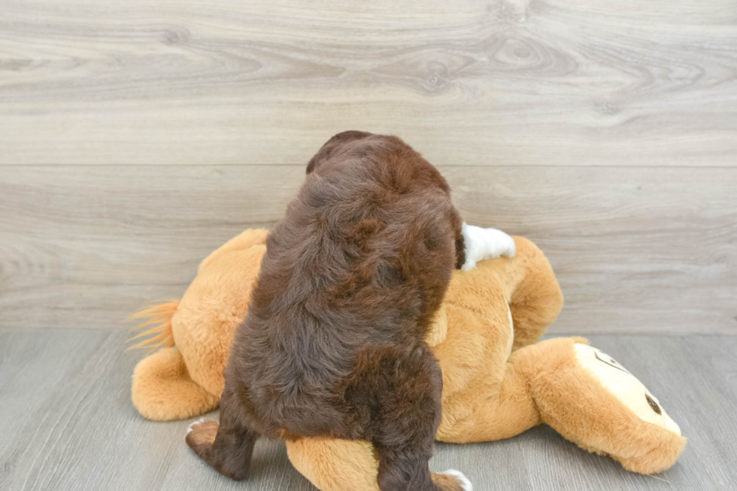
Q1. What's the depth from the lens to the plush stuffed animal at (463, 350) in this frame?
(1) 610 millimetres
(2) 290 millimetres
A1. 1

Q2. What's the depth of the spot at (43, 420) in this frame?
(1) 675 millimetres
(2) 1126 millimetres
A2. 1

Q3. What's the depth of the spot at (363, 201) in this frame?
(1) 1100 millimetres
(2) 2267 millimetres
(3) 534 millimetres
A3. 3

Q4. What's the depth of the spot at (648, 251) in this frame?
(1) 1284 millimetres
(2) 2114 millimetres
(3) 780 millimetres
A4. 3

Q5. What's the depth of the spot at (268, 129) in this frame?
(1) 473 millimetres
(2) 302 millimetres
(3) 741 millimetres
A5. 3

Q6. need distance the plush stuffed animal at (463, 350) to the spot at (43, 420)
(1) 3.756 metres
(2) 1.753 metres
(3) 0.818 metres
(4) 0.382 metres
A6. 4

